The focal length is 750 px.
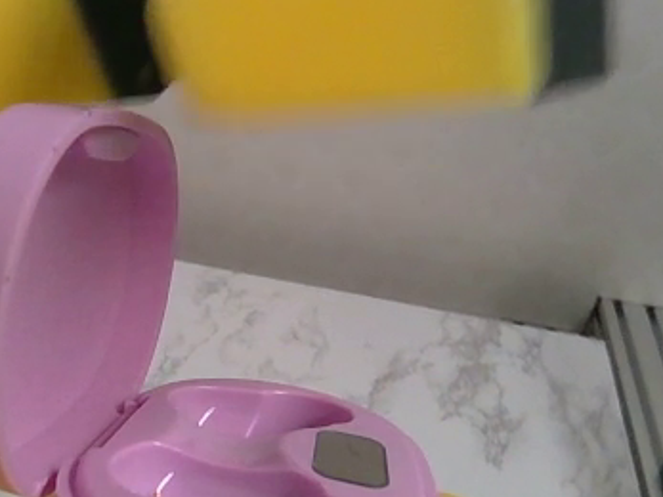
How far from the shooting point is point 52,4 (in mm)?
142

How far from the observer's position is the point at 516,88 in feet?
0.26

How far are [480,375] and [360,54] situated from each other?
0.58 m

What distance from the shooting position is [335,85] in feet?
0.24

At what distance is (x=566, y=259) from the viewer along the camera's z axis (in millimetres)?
745

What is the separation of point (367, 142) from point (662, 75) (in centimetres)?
24.3

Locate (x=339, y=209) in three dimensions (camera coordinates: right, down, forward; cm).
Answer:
(0.6, -3.7, 75.1)

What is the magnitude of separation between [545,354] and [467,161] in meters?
0.19

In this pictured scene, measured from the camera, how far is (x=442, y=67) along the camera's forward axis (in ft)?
0.25

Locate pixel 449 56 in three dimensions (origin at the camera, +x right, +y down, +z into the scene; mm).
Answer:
(11, -18, 76)

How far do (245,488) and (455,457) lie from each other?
0.49 m

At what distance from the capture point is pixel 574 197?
71.3 cm

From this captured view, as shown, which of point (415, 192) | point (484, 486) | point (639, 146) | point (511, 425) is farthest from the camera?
point (415, 192)

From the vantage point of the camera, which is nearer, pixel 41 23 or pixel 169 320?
pixel 41 23

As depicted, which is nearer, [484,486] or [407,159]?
[484,486]

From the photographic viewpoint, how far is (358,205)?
2.449 feet

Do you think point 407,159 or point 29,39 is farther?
point 407,159

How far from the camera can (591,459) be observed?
0.56m

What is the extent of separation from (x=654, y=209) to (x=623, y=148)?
0.07m

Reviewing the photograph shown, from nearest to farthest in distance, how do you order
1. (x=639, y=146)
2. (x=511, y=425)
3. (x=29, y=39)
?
1. (x=29, y=39)
2. (x=511, y=425)
3. (x=639, y=146)

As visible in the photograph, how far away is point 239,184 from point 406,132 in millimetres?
170

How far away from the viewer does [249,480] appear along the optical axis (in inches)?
2.97

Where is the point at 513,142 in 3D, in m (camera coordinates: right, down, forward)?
(0.157, -0.092, 0.694)
